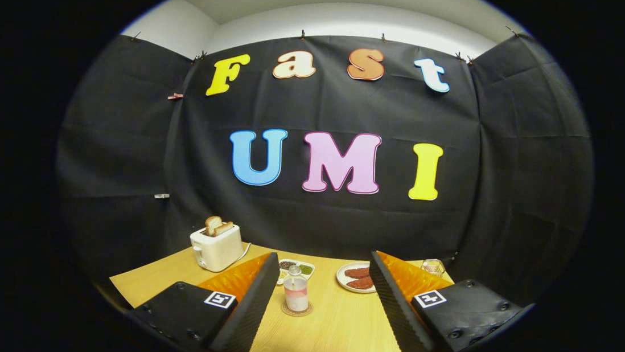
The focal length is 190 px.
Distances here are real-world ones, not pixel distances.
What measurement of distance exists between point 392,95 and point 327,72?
364mm

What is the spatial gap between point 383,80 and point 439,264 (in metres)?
1.02

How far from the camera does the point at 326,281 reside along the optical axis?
56.1 centimetres

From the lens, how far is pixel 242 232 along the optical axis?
3.013ft

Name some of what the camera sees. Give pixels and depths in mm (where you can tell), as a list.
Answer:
- divided dish (307, 270): 627 mm
- plate (356, 277): 568 mm
- toaster (217, 246): 562 mm
- round coaster (297, 314): 367 mm
- small clear cup (432, 267)

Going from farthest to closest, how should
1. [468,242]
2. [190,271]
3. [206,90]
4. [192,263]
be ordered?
1. [206,90]
2. [468,242]
3. [192,263]
4. [190,271]

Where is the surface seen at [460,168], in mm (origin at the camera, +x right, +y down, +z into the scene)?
(732, -44, 713)

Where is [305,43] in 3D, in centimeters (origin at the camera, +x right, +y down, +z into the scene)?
(-6.3, -91.0, 84.6)

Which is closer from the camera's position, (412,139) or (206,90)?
(412,139)

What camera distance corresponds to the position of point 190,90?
1.00 meters

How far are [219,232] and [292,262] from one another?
1.067 feet

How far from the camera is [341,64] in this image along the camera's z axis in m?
0.82

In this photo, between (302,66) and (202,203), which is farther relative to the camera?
(202,203)

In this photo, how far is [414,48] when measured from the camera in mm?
739

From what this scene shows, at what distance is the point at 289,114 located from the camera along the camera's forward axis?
0.86 meters

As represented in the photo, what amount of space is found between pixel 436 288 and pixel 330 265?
2.297 ft

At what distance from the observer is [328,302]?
1.410 feet

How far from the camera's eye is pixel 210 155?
94.6 centimetres
